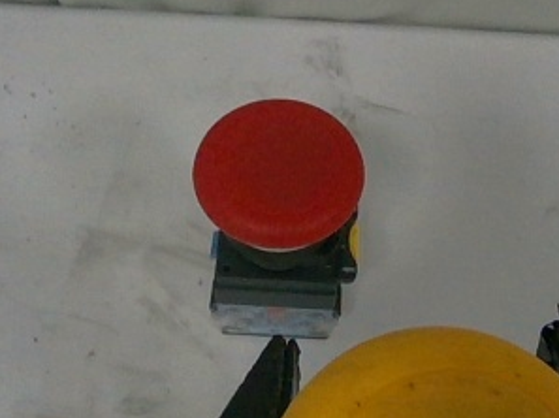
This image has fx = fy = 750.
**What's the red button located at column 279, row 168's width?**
0.04 meters.

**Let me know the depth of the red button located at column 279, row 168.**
0.16 meters.

